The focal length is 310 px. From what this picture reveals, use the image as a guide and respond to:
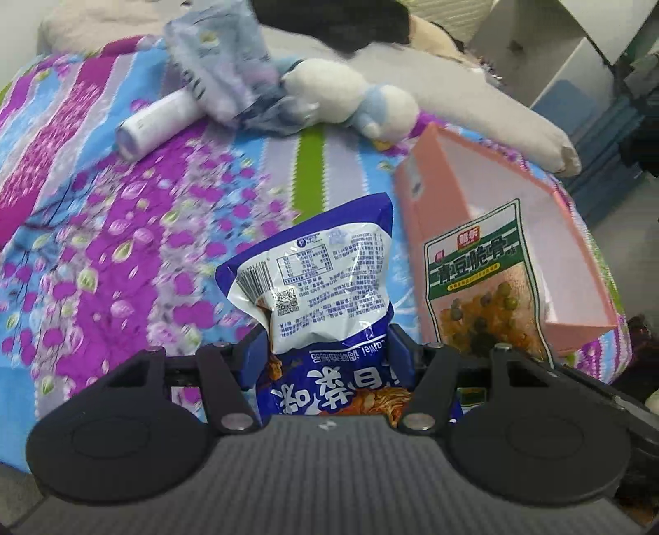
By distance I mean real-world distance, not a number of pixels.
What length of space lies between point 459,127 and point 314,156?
365mm

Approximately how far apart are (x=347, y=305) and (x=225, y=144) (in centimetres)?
34.7

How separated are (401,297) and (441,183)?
0.149 metres

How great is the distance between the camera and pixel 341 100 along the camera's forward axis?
0.425 meters

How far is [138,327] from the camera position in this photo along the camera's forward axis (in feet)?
0.755

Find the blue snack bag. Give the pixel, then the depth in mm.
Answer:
(325, 287), 145 mm

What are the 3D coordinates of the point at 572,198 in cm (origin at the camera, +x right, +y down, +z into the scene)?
(198.0, -49.3, 188.6)

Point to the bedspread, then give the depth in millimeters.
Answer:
(124, 246), 261 millimeters

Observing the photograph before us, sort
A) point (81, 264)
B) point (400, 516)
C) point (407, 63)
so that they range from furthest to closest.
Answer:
point (407, 63), point (81, 264), point (400, 516)

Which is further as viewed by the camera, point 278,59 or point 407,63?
point 407,63

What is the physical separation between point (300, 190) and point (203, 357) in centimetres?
32.7

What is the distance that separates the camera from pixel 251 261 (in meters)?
0.151

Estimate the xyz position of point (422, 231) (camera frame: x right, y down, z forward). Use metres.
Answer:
(0.120, -0.034, 0.379)

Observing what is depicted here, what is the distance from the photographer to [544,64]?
135.5 centimetres

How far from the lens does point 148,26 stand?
0.421m

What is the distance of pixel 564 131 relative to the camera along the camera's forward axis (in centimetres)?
132.1

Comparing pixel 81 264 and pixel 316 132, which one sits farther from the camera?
pixel 316 132

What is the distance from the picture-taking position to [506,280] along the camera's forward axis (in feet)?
0.578

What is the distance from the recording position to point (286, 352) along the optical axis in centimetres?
13.8
